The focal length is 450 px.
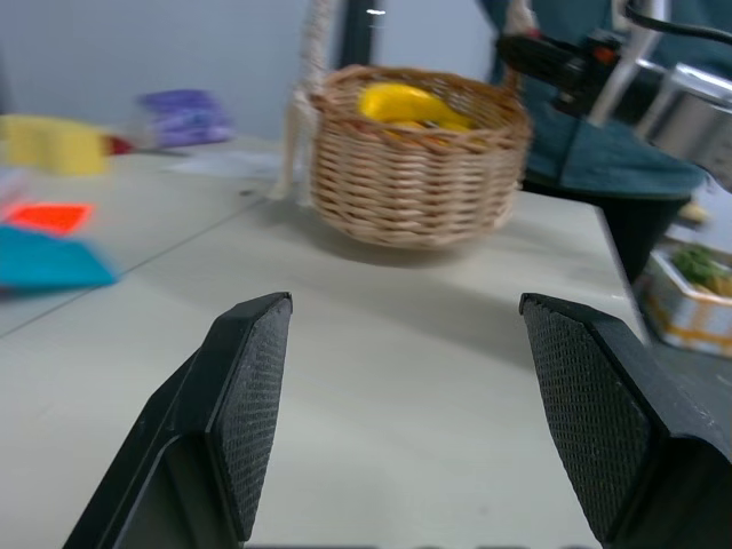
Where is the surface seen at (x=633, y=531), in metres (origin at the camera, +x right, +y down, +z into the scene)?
(0.039, 0.037, 0.065)

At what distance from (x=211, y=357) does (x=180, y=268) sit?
0.948 ft

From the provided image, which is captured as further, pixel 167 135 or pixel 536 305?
pixel 167 135

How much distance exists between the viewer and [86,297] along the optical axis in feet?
0.95

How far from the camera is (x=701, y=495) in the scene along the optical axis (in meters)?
0.06

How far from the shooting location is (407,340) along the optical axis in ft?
0.94

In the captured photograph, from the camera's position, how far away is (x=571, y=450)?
0.264 feet

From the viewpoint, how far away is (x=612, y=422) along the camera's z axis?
0.07 metres

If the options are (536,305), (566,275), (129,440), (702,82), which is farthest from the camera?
(566,275)

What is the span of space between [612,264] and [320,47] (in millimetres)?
340

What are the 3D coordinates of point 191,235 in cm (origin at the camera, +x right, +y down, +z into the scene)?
(-15.0, -3.6, 38.4)

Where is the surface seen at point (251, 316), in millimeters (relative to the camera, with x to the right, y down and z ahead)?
(-21, 7, 81)

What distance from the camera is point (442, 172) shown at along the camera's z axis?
335 millimetres

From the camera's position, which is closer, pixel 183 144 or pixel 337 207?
pixel 337 207

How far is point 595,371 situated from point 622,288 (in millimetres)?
375

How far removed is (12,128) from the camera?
1.587 feet

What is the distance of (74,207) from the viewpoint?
40.7cm

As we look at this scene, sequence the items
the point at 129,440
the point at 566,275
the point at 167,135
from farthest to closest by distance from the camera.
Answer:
the point at 167,135 → the point at 566,275 → the point at 129,440

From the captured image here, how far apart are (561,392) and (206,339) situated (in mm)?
66

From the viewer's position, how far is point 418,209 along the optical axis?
0.35 m

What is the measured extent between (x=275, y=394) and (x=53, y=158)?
20.84 inches

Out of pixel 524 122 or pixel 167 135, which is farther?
pixel 167 135

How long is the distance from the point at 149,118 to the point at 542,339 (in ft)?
2.12
